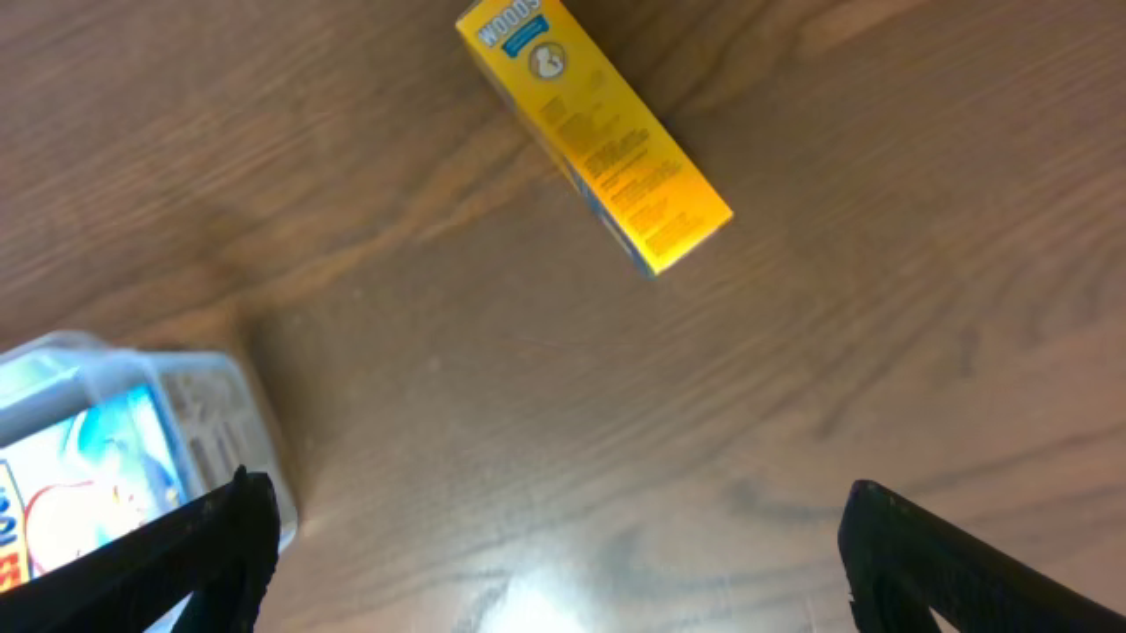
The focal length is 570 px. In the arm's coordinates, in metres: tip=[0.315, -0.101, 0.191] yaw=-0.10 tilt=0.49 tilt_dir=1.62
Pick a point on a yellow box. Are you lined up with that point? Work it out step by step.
Yellow box: pixel (620, 157)
Where the gripper would land: (590, 403)
Gap right in the image ~ 0.014 m
Gap up in the image ~ 0.108 m
Image right, in the arm's axes = (cos(yaw), sin(yaw)) = (cos(-0.10), sin(-0.10)) = (0.995, -0.100)
Image up, in the arm's axes = (-sin(yaw), cos(yaw)) = (0.100, 0.995)
Move = gap right * image right + gap up * image up = 0.014 * (0.995, -0.100) + 0.108 * (0.100, 0.995) = (0.025, 0.106) m
Target = tip + move = (0.315, -0.101) + (0.025, 0.106) = (0.340, 0.005) m
Length of the move = sqrt(0.025**2 + 0.106**2) = 0.109 m
Lined up (within 0.02 m)? 0.109 >= 0.02, so no
